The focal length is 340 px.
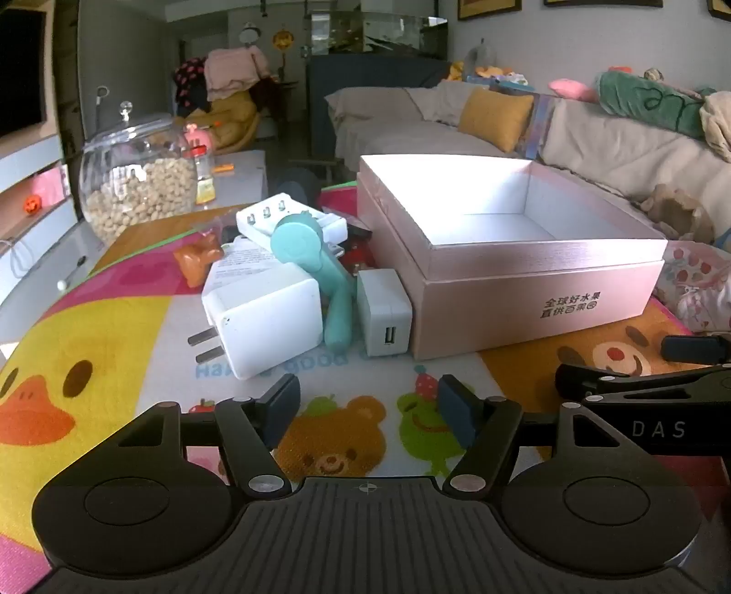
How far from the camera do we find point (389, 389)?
0.169 meters

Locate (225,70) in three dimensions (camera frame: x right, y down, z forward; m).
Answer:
(-1.011, -1.654, 1.883)

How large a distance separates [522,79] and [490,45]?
0.458 meters

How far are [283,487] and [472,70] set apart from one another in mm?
2240

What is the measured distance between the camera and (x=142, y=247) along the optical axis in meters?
0.311

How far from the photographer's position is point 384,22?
1.940 metres

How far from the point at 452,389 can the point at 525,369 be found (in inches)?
3.21

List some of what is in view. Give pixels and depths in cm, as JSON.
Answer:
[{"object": "woven cartoon-print play mat", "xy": [114, 329], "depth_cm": 19.2}, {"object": "rigid pink cardboard box", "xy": [526, 293], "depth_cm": 16.9}]

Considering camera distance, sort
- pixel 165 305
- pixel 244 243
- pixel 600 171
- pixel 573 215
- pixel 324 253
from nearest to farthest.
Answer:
pixel 324 253, pixel 165 305, pixel 244 243, pixel 573 215, pixel 600 171

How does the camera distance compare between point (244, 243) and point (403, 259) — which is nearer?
point (403, 259)

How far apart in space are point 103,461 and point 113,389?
0.441 ft

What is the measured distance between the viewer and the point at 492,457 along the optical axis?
0.220 ft

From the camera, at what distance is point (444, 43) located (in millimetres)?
1952

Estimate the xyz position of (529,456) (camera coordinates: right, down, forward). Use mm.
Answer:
(73, 70, 129)

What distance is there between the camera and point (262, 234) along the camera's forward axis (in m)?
0.236

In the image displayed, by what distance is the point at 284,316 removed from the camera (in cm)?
16.8

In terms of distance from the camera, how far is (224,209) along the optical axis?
0.404 m

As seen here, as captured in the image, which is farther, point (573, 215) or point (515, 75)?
point (515, 75)
